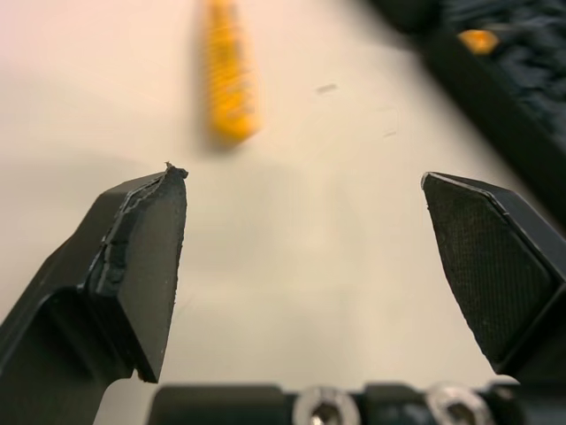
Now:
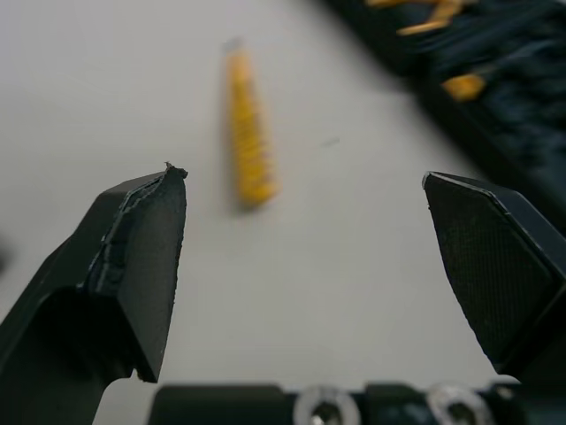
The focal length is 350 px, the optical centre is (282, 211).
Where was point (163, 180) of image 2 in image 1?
on the gripper
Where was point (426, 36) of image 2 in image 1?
out of view
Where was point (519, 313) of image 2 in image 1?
on the gripper
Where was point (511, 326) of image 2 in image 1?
on the gripper
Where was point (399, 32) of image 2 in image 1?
out of view
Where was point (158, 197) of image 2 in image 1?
on the gripper
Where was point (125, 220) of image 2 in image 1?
on the gripper
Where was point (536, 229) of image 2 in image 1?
on the gripper
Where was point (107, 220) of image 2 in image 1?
on the gripper
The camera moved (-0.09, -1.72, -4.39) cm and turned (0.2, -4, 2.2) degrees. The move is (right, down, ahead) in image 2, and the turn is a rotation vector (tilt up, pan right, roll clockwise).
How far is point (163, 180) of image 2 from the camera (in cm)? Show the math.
Match in image 1: it moves with the camera, so can't triangulate
Depth ~ 8.2 cm
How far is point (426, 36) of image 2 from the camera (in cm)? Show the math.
Match in image 1: out of view, so can't triangulate
Depth ~ 26.8 cm
